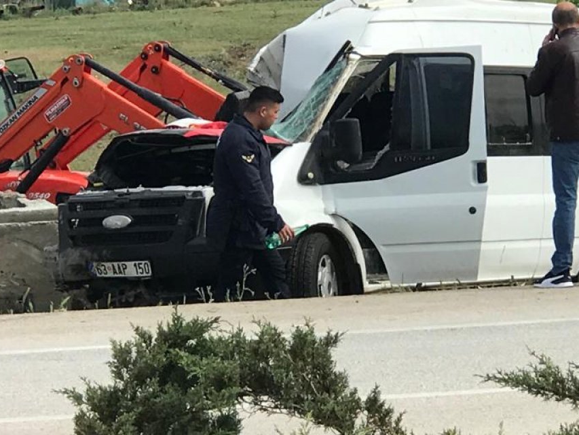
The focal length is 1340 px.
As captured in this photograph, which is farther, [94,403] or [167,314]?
[167,314]

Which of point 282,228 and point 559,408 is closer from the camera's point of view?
point 559,408

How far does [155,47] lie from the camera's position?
554 inches

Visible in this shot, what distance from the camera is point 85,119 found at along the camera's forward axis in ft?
41.9

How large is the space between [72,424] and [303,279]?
3.71 meters

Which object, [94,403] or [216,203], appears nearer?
[94,403]

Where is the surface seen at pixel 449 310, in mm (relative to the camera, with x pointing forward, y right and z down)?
(9865, 1181, 683)

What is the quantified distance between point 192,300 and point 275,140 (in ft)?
4.60

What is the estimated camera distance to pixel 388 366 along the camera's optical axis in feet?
26.1

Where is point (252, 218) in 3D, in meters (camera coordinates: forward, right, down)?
(9.53, -0.26, 0.01)

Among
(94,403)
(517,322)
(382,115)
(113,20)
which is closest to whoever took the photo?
(94,403)

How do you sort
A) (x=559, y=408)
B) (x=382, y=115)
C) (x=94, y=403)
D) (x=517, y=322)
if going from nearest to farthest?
1. (x=94, y=403)
2. (x=559, y=408)
3. (x=517, y=322)
4. (x=382, y=115)

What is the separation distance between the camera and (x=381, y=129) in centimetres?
1094

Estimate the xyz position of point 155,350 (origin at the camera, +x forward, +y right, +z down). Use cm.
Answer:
(515, -52, 51)

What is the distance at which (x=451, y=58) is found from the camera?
1082cm

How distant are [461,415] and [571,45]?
13.9 ft

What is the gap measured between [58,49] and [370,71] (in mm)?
26381

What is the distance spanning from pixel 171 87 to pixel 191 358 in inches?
365

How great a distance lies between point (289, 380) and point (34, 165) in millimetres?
8576

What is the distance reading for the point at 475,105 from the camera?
35.7 ft

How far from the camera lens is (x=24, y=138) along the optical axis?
13051mm

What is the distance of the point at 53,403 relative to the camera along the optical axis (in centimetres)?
716

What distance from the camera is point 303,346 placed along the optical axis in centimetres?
515
